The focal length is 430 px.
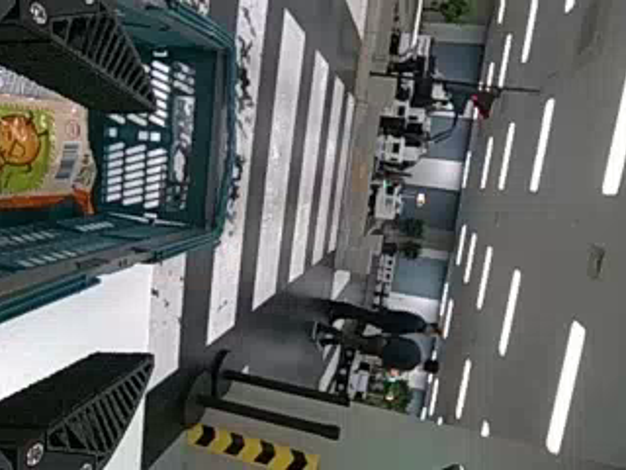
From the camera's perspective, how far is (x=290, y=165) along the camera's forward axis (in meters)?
3.617

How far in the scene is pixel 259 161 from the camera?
2.939 metres

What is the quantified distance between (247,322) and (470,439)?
5.766ft

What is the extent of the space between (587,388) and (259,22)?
3.720 m

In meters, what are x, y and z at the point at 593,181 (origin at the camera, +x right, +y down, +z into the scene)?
(2.681, -0.515, 4.016)

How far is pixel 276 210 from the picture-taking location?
346.5 cm

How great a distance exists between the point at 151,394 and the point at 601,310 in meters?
3.423

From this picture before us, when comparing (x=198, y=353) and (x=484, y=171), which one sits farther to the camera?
(x=484, y=171)

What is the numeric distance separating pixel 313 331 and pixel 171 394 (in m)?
3.765

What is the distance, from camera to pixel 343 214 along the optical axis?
6.726 m

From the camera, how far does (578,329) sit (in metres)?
3.750

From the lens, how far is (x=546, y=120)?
5.783 m

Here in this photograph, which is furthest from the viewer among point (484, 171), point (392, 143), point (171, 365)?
point (484, 171)

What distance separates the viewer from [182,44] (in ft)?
1.343

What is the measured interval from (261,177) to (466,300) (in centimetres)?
812.6

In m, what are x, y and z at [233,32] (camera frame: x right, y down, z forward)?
(-0.427, -1.093, 2.272)

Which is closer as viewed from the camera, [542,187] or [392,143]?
[542,187]

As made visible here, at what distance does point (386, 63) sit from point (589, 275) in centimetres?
431.8

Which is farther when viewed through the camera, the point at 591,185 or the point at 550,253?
the point at 550,253

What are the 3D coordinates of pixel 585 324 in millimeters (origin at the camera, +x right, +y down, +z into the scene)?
(2382, 779, 3676)

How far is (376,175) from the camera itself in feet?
31.133

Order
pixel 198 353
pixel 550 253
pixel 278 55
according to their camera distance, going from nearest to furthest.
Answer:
1. pixel 198 353
2. pixel 278 55
3. pixel 550 253

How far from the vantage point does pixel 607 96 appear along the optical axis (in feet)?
13.116
